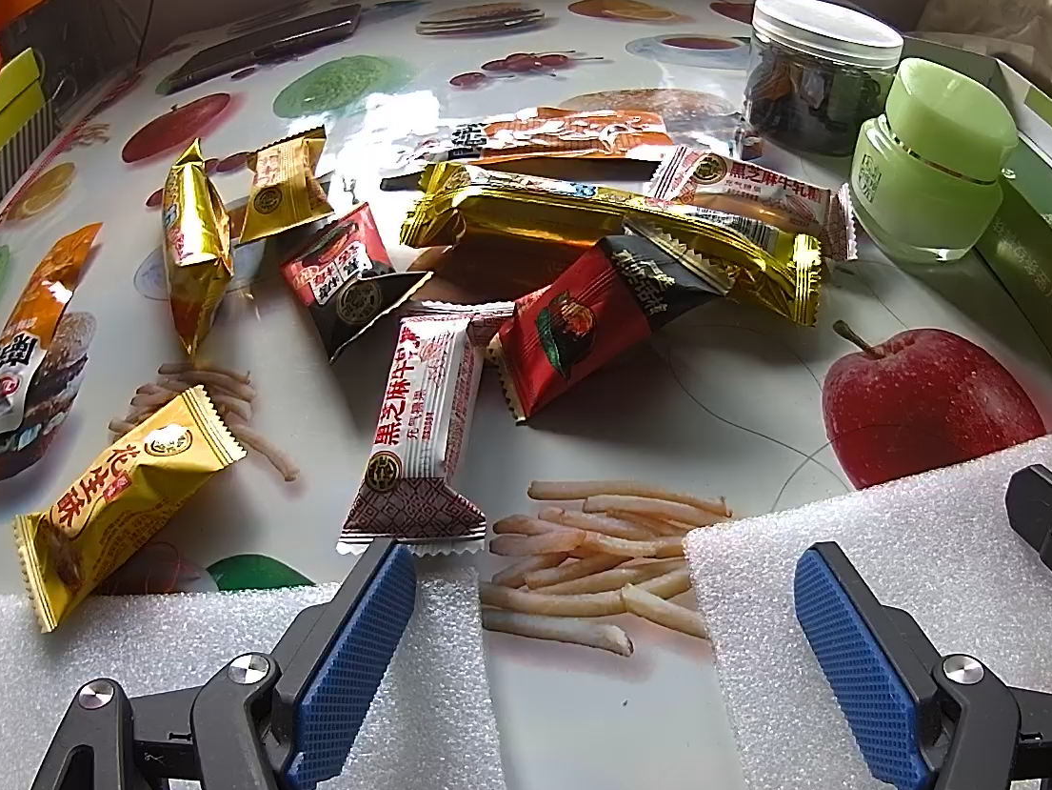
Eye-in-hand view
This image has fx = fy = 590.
**A guess about which side of the red-and-black packet at [633, 282] the yellow packet at [141, 476] is on turned out correct. Which side was guessed, right or left?
A) right B) left**
B

**To push the green jar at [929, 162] away from the red-and-black packet at [633, 282], which side of the green jar does my hand go on, right or left, from the camera's view?
A) left B) right**
A

**Once the picture is rotated 180 degrees, which would have the larger top-origin y pixel value, the yellow packet at [141, 476] or the green jar?
A) the green jar B) the yellow packet**
A

**If the robot must leave behind whichever item appears nearer the bottom of the photo, which of the red-and-black packet at [633, 282] or the yellow packet at [141, 476] does it take?
A) the red-and-black packet B) the yellow packet**
A

**If the yellow packet at [141, 476] were moved to the other side of the green jar, which way would it travel in the picture, right or left?
A) right B) left**
A

